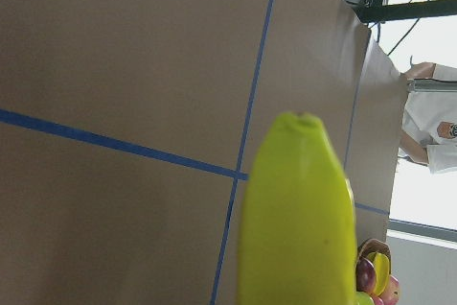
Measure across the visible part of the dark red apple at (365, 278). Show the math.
Real span: about 7.5 cm
Edges: (365, 259), (365, 292)
Span in the image = 292 - 259 = 33 px
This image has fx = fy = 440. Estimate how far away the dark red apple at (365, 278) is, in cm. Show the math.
Distance from the camera = focal length * real span / span in the image = 440 * 7.5 / 33 = 100.0 cm
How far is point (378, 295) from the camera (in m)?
1.055
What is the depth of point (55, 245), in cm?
40.6
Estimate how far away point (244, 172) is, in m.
0.652
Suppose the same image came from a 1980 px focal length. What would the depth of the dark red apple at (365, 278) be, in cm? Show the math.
Distance from the camera = focal length * real span / span in the image = 1980 * 7.5 / 33 = 450.0 cm
